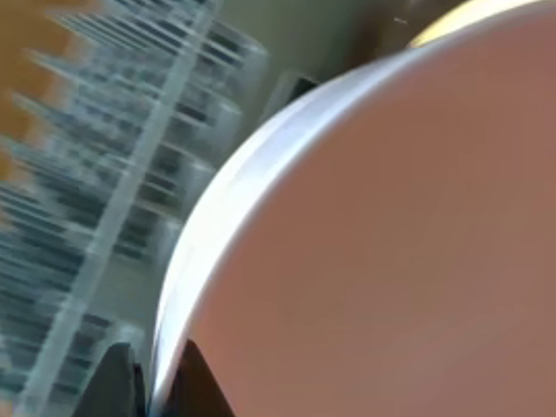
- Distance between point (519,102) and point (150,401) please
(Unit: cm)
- 8.4 centimeters
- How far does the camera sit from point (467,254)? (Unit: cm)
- 13.8 centimeters
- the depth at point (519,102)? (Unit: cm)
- 12.7 centimeters
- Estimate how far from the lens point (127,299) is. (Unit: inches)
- 15.8 inches
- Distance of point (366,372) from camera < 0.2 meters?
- yes
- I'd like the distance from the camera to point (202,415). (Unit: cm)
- 7.3 centimeters
